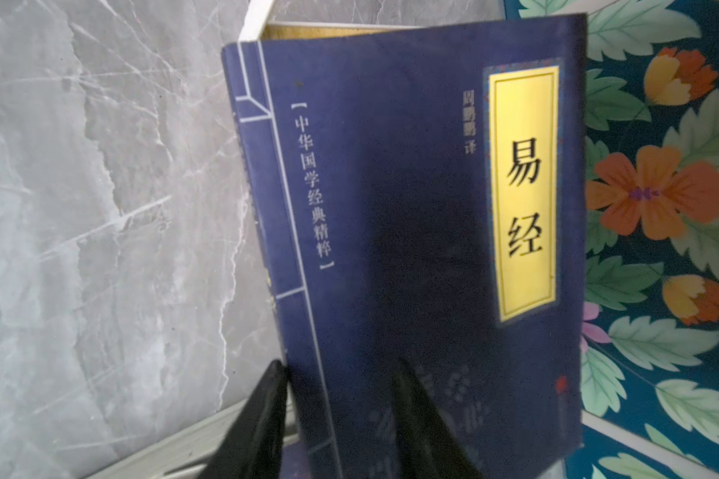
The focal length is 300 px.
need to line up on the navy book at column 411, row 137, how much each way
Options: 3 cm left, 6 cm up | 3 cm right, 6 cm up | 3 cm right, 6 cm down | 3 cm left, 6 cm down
3 cm right, 6 cm up
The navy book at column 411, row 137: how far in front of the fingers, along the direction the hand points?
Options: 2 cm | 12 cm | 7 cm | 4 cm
4 cm
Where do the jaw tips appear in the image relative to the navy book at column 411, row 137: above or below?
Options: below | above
below
